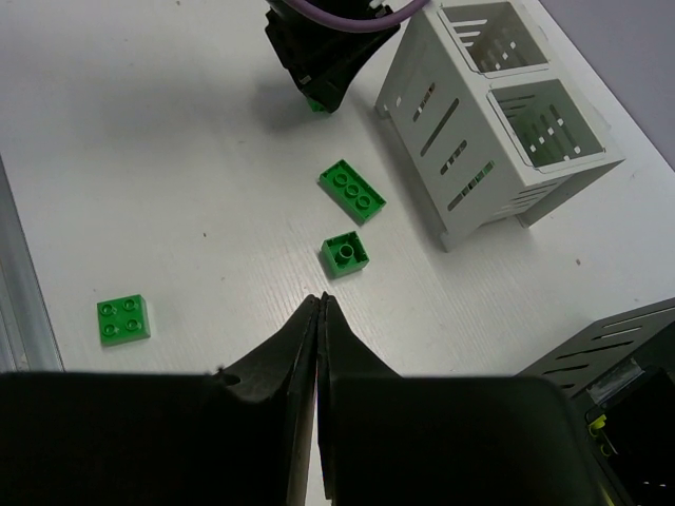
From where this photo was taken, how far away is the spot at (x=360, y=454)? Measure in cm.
Around 3.0 centimetres.

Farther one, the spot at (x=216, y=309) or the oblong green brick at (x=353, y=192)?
The oblong green brick at (x=353, y=192).

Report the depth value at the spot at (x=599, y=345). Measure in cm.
Around 32.1 centimetres.

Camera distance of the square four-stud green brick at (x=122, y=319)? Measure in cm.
Around 31.6 centimetres.

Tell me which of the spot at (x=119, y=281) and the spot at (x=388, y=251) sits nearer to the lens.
The spot at (x=119, y=281).

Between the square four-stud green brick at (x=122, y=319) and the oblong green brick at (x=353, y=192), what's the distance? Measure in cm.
Around 23.4 centimetres.

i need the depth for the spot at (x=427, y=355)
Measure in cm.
Around 37.1 centimetres.

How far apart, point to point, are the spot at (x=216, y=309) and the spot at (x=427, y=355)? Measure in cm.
Around 19.0 centimetres.

